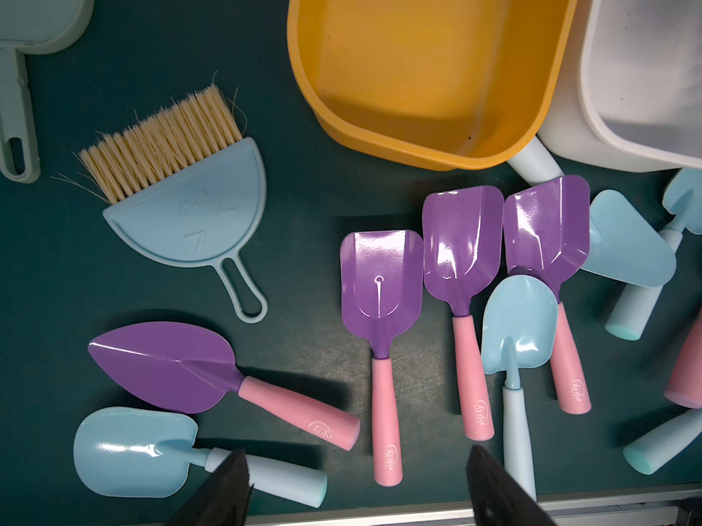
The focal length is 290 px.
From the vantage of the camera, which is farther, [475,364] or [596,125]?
[475,364]

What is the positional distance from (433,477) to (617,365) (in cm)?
21.5

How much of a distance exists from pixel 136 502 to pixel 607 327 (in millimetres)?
455

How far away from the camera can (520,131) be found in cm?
19.3

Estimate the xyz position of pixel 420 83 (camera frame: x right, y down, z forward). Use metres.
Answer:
(0.056, -0.131, 0.237)

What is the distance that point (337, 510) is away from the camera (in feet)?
0.90

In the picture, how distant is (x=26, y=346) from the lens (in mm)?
234

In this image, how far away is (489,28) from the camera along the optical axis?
23.7cm

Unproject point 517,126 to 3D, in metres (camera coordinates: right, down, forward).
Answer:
(0.112, -0.084, 0.198)

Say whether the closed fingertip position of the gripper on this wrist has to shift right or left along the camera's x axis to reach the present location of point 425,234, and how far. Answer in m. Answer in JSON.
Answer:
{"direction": "right", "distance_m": 0.056}

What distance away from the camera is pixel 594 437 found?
0.29m

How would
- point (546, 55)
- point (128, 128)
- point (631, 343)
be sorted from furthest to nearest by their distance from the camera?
1. point (631, 343)
2. point (128, 128)
3. point (546, 55)

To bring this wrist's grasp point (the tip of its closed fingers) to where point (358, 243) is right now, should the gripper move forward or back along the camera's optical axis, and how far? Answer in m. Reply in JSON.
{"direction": "forward", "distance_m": 0.134}

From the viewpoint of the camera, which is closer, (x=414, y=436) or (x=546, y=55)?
(x=546, y=55)

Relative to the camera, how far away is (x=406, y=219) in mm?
250

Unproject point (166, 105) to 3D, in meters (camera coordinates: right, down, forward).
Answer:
(-0.135, -0.107, 0.225)

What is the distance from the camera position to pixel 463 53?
238 mm

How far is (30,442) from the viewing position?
0.24m

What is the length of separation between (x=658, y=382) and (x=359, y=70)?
1.348 ft

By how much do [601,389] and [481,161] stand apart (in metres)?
0.27

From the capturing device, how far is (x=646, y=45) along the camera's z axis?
24.9cm

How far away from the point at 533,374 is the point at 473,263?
0.13m

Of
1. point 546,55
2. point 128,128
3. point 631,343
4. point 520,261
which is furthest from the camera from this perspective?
point 631,343

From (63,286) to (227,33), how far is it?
0.711 feet

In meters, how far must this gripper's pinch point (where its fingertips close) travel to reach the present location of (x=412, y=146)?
0.15

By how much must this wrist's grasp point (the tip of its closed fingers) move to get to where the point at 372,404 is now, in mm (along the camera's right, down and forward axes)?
(17, 67, 173)

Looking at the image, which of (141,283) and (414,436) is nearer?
(141,283)
